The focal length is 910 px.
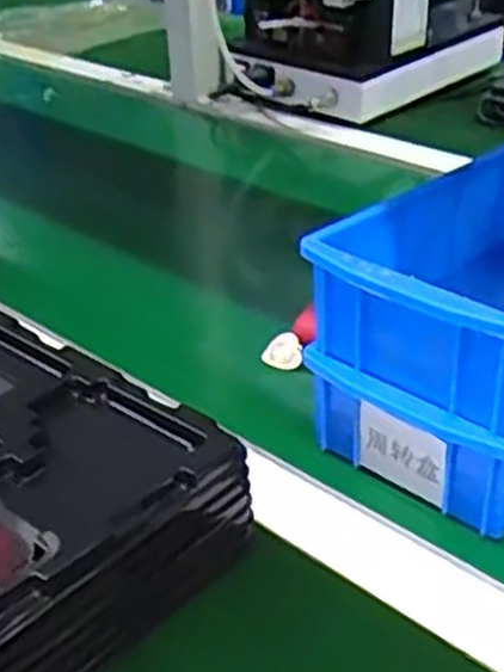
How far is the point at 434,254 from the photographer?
0.526m

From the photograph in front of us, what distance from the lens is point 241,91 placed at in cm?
100.8

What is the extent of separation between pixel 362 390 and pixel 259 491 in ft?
0.267

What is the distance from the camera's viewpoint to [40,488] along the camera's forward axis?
45.7 centimetres

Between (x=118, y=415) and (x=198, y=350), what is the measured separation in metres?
0.685

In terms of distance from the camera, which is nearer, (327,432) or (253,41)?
(327,432)

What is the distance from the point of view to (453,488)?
17.44 inches

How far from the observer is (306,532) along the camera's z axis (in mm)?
438

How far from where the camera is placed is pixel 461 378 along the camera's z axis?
0.412 metres

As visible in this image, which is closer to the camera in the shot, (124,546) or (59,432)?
(124,546)

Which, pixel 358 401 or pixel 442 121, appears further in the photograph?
pixel 442 121

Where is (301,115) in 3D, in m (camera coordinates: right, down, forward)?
(0.051, -0.224, 0.969)

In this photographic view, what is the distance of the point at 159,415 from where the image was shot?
457mm

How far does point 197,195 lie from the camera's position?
112.0cm

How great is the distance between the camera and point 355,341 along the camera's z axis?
45.4cm

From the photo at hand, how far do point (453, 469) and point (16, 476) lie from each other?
0.208 meters

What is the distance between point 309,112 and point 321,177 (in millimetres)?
74

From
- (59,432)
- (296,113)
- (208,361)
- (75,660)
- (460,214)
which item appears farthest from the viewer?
(208,361)

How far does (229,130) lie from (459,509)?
0.681 meters

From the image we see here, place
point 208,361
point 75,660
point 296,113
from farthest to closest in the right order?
1. point 208,361
2. point 296,113
3. point 75,660

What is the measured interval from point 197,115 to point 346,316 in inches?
24.93

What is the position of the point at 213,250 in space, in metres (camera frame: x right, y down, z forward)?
(-0.047, -0.103, 1.134)

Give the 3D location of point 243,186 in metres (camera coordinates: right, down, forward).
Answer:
(-0.009, -0.156, 0.994)
